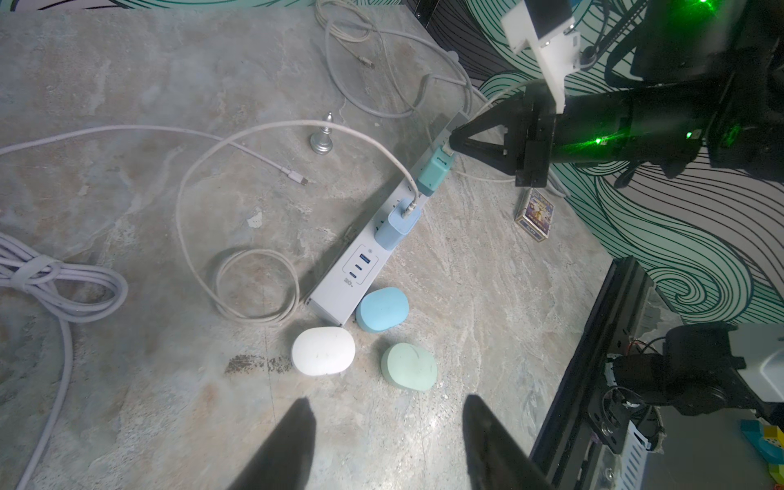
1. How far apart are the white power strip near (336, 297) and the teal adapter near (434, 172) in real space, point to point?
17.7 cm
2. wondering how long the teal charger near (382, 310) is
6.1 cm
3. What's the z-distance of the white power strip near (336, 297) from the camera?
27.3 cm
4. Along the viewing direction, how far away is the teal charger near (382, 310)?
29.4 cm
